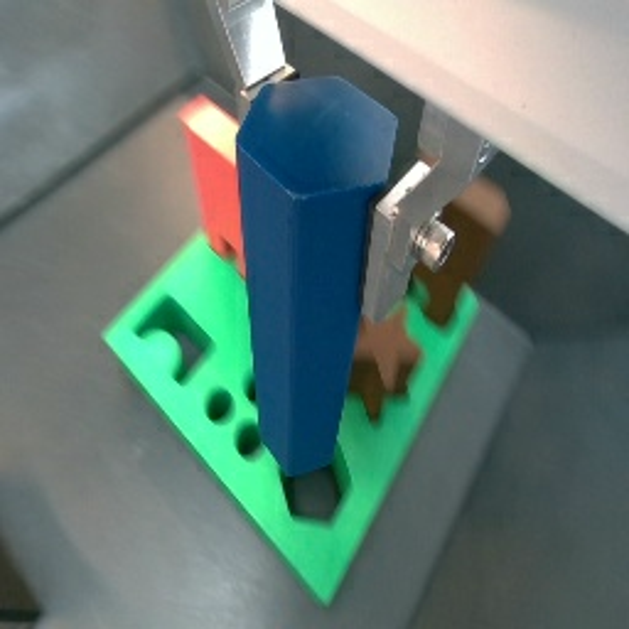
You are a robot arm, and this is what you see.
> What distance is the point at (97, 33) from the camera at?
0.458 m
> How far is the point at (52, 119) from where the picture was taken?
0.434 m
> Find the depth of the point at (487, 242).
0.254 m
